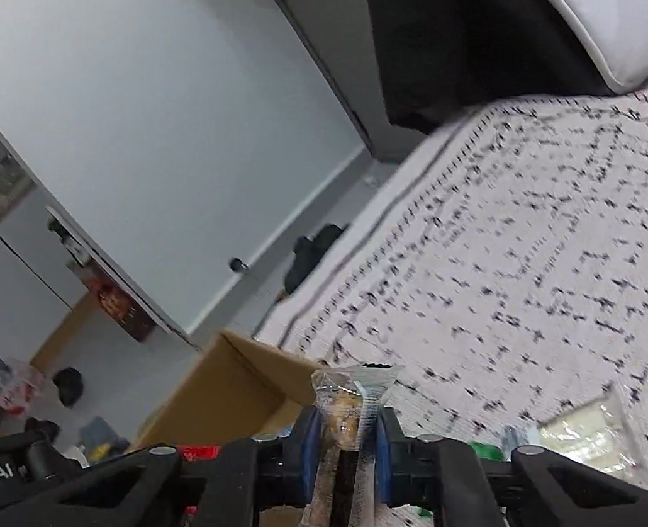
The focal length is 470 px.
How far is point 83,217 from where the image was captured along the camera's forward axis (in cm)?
118.3

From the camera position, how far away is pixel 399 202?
514 millimetres

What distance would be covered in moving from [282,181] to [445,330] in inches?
48.78

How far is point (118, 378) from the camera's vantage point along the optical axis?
5.363 feet

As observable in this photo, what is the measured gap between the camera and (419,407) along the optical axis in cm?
32.3

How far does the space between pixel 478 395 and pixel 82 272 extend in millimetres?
2053

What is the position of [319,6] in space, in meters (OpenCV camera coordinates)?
(-0.021, -0.803, 1.311)

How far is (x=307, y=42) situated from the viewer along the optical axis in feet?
4.844

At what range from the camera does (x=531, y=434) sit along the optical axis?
0.771ft

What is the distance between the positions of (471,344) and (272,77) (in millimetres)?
1320

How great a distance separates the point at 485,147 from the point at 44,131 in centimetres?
111.7

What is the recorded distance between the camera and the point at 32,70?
1.011 meters

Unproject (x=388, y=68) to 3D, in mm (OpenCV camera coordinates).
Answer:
(82, -261, 584)

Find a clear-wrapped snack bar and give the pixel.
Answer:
(345, 431)

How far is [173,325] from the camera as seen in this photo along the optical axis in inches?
57.29

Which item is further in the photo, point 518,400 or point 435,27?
point 435,27

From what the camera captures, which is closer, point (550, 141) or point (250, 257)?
point (550, 141)

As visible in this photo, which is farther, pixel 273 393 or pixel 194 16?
pixel 194 16
